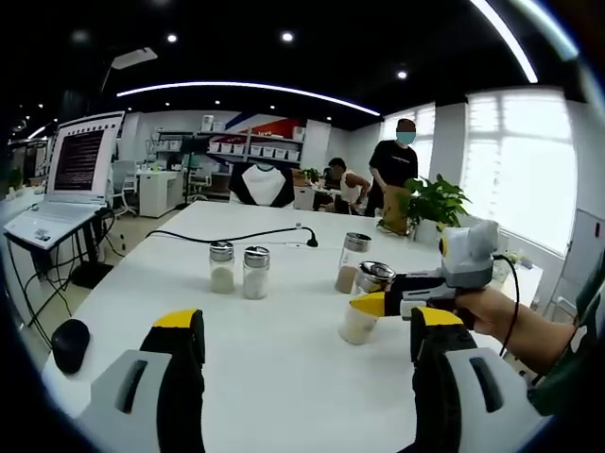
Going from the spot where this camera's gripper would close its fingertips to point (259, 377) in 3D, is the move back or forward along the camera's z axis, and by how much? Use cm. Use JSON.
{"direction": "forward", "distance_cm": 5.3}

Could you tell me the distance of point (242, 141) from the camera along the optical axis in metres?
4.66

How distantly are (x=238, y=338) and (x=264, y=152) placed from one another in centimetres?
500.4

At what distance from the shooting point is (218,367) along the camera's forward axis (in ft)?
0.57

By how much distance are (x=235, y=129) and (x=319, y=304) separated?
5496mm

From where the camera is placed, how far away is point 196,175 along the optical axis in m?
4.13

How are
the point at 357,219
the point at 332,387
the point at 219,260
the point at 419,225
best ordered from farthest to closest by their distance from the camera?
the point at 357,219, the point at 419,225, the point at 219,260, the point at 332,387

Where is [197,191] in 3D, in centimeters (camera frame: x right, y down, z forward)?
(-275.8, -81.6, 426.7)

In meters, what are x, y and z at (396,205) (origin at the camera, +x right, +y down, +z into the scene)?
(0.460, -0.101, 0.977)

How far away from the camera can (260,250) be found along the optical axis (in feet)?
1.09

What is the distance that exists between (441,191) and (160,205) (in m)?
3.61

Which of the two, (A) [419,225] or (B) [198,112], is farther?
(B) [198,112]

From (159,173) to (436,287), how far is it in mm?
3603

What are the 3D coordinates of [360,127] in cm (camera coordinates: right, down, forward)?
(140.7, -266.2, 489.1)

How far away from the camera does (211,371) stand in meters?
0.17

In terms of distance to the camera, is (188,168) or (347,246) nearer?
(347,246)

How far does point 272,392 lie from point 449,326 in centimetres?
19.7

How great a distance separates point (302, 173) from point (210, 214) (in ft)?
8.28

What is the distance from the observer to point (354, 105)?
336.6 cm

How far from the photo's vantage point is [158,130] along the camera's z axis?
3923 millimetres

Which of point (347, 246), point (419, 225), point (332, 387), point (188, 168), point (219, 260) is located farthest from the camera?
point (188, 168)

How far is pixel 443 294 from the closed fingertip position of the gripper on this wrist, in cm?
16.1

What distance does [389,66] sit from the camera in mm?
2116

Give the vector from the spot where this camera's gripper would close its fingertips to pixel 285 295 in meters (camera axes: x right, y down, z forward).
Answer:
(-0.044, 0.085, 0.234)

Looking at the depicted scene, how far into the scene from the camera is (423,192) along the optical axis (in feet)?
2.83

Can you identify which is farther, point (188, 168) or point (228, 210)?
point (188, 168)

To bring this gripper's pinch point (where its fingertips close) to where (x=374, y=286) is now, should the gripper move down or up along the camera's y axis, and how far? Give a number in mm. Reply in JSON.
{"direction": "down", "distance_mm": 27}
